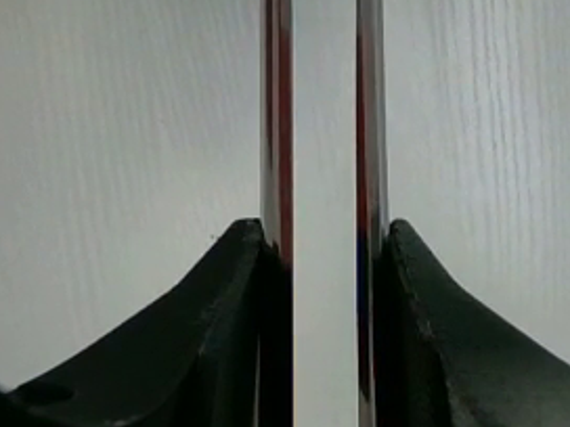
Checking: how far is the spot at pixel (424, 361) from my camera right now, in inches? Its depth is about 3.5 in.
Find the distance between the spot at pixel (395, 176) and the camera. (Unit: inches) Around 12.8 in.
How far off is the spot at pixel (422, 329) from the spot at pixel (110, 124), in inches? About 9.1 in.
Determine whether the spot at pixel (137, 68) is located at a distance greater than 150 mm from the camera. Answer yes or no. Yes
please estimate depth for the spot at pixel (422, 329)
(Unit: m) 0.094 m.
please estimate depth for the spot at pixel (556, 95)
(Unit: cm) The spot at pixel (556, 95) sits about 32.3 cm away.
